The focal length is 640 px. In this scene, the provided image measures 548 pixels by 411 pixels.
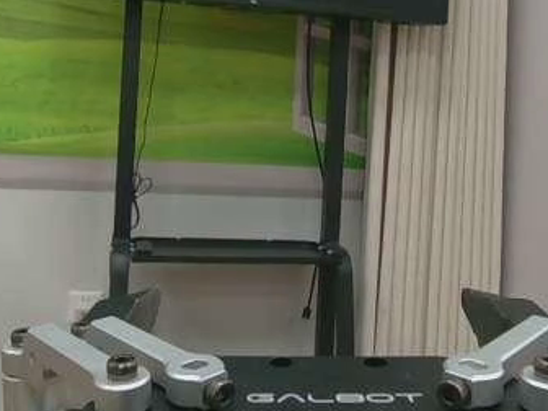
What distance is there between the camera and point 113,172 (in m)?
1.634

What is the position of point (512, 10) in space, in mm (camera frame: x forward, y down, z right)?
(1657, -522, 639)

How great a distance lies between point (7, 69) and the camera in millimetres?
1559

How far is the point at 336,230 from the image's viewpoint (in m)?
1.636

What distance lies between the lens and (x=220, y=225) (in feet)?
5.582

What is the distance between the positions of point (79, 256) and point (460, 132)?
1032 mm

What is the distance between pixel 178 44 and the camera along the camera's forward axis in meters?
1.626

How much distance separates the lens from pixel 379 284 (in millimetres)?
1650

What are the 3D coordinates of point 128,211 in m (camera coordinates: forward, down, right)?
(1.510, 0.012, -0.343)

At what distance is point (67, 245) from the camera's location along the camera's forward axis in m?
1.636

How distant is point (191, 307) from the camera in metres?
1.714

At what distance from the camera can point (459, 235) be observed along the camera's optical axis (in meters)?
1.666

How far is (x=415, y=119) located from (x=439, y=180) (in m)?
0.170

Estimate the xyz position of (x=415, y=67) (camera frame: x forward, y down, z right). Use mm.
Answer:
(1604, -353, 361)

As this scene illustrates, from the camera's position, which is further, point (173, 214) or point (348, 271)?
point (173, 214)

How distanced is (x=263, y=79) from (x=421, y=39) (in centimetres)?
42.2

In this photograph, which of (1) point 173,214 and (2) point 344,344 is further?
(1) point 173,214

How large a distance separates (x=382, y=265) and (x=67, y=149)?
85.1 centimetres

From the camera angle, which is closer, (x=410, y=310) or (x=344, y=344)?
(x=344, y=344)

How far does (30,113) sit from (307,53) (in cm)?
72.9

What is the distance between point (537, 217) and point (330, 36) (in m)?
0.710
